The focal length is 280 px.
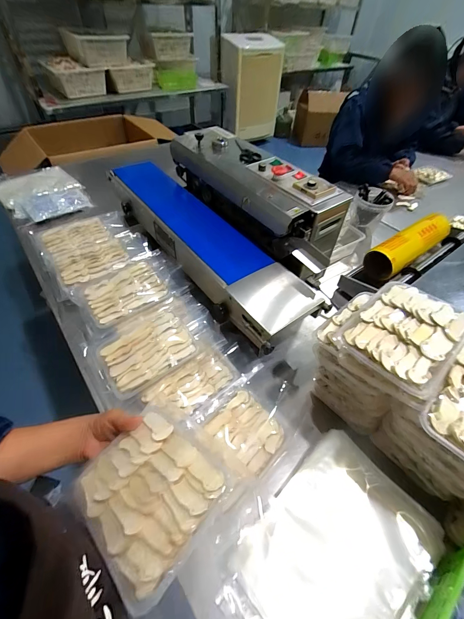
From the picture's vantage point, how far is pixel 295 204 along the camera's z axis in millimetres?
614

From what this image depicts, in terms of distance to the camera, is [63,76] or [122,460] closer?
[122,460]

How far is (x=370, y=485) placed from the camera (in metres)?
0.475

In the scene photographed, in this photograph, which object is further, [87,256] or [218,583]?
[87,256]

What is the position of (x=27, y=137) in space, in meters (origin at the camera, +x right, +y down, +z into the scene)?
(-1.001, -0.846, 1.372)

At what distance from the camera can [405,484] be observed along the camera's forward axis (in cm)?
51.2

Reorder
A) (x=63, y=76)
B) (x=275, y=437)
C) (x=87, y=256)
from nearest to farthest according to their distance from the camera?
1. (x=275, y=437)
2. (x=87, y=256)
3. (x=63, y=76)

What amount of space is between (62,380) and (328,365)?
1.519 m

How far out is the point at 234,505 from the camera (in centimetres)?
45.7

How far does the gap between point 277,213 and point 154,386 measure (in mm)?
443

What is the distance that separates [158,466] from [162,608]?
115 millimetres

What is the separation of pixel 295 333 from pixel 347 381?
0.216m

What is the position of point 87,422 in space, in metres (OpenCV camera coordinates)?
(-0.207, 0.160, 0.421)

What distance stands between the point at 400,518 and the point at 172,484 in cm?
36.8

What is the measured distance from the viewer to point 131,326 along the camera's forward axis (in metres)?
0.635

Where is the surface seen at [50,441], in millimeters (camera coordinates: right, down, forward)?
(-247, 178, 401)

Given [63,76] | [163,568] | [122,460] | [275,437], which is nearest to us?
[163,568]

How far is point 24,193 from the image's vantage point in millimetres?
993

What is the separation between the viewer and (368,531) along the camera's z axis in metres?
0.441

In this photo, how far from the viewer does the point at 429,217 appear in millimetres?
862

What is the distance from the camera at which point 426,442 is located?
420 mm

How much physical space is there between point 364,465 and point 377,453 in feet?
0.238

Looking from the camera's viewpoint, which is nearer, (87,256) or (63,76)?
(87,256)
